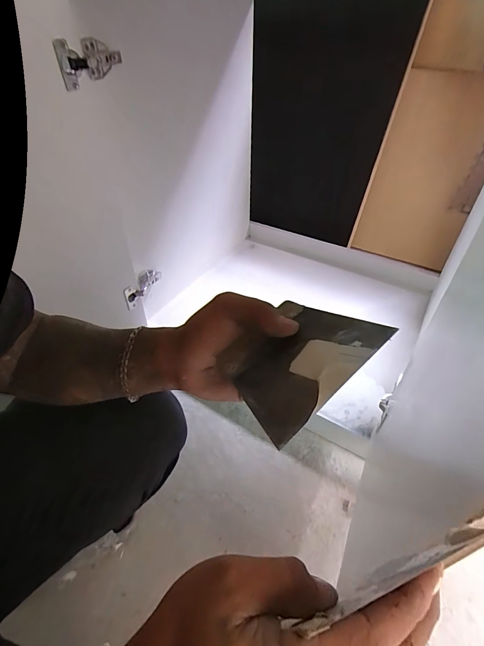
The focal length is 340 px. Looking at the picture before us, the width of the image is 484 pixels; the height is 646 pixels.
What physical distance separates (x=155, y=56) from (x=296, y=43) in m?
0.55

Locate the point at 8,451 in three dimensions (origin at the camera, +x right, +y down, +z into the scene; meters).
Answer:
(-0.256, 0.141, 0.372)

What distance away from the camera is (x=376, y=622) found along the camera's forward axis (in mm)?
147

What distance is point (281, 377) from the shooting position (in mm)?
243

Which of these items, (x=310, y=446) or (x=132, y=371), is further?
(x=310, y=446)

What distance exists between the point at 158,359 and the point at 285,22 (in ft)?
3.63

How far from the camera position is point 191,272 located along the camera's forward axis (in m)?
1.56

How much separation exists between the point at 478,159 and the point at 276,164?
770 mm

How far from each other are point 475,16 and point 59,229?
1168mm

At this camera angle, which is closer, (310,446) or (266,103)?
(310,446)

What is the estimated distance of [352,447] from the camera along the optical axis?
2.415ft

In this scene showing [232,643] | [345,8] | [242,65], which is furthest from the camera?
[242,65]

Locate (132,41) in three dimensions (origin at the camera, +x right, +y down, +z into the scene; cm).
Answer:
(-20.9, -53.7, 64.8)

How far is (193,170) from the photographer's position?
133.7 cm

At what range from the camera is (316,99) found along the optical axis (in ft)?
3.73

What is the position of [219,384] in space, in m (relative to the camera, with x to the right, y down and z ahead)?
(-0.019, 0.053, 0.295)

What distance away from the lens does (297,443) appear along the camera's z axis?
0.75 metres

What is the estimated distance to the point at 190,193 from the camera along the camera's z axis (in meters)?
1.40

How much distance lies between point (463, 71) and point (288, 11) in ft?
1.99

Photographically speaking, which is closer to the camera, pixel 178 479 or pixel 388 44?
pixel 178 479

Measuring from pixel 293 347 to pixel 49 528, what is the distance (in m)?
0.34

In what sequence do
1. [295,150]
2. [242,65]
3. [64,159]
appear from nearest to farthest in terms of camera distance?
[64,159]
[242,65]
[295,150]

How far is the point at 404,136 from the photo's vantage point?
1.30 metres
